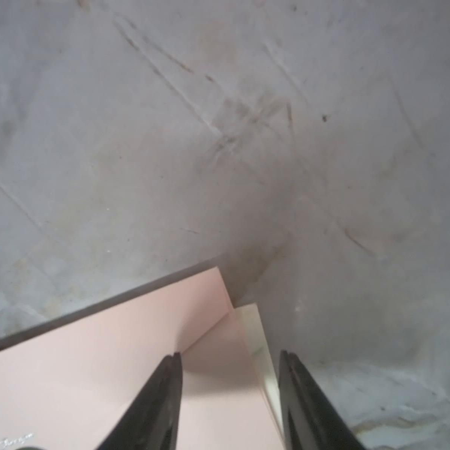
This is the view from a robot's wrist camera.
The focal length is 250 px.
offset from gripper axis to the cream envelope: left by 72 mm, then down by 16 mm
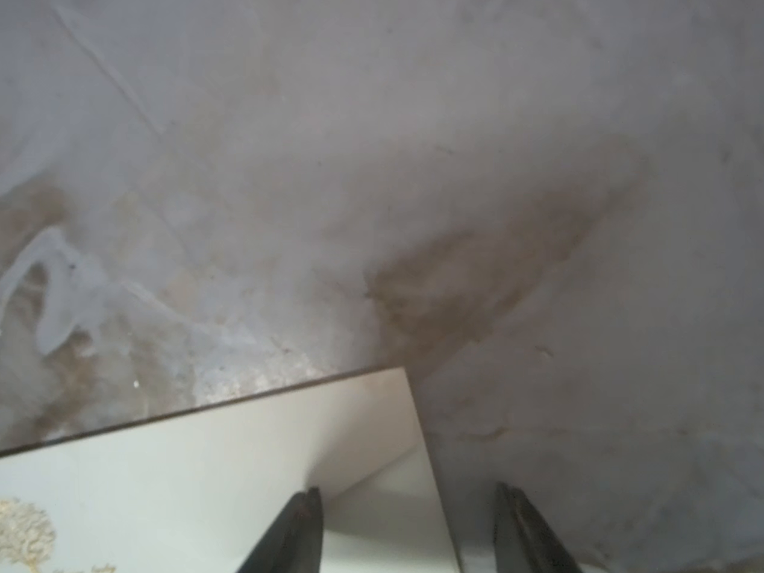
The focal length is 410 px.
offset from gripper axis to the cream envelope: left by 75 mm, then down by 12 mm
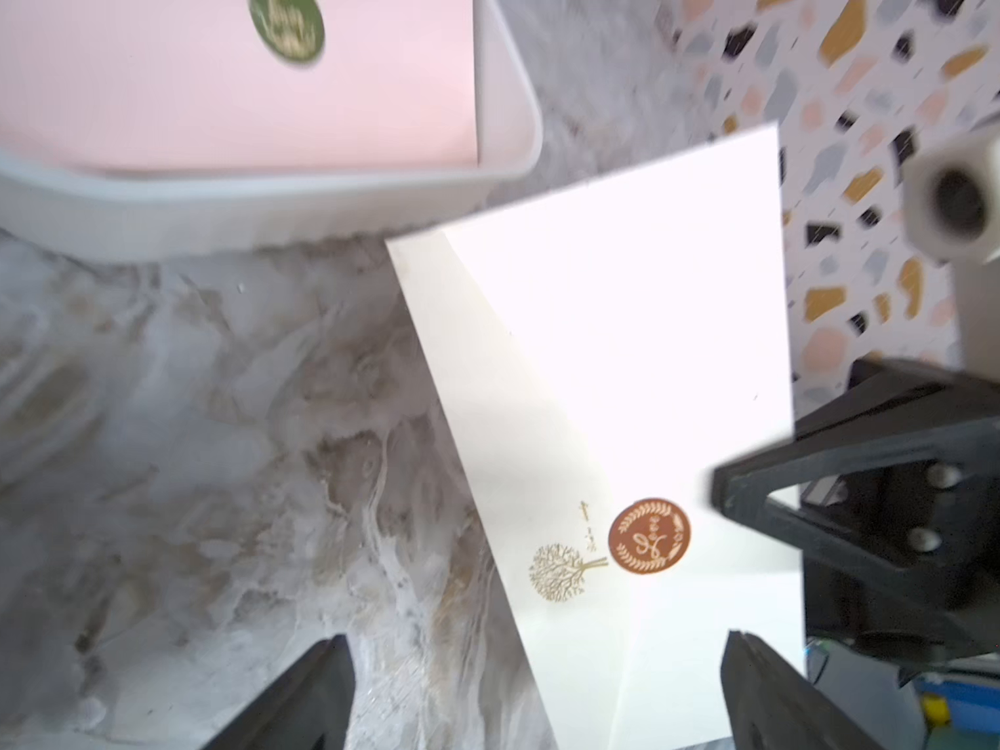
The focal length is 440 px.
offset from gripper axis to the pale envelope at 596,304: right by 17 mm, then up by 56 mm
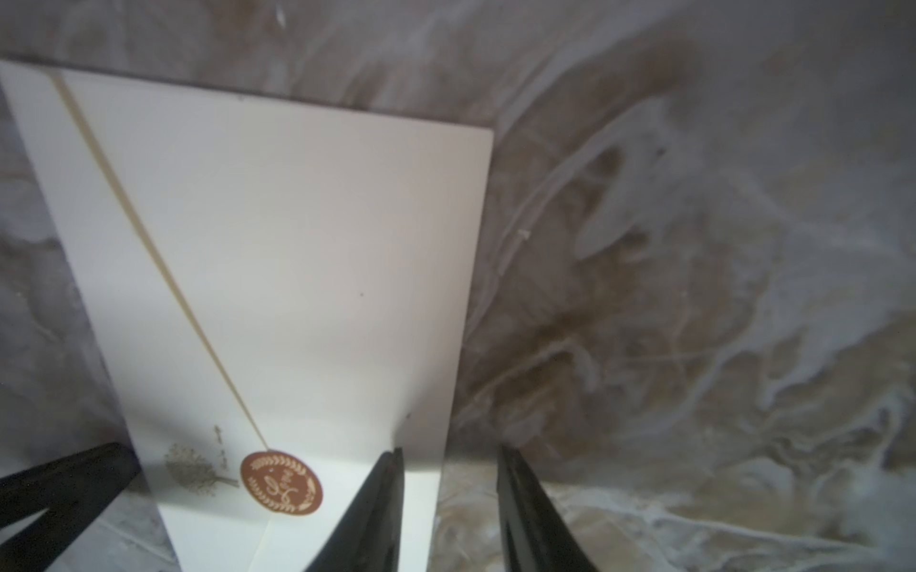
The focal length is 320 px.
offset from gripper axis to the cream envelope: left by 45 mm, then up by 64 mm
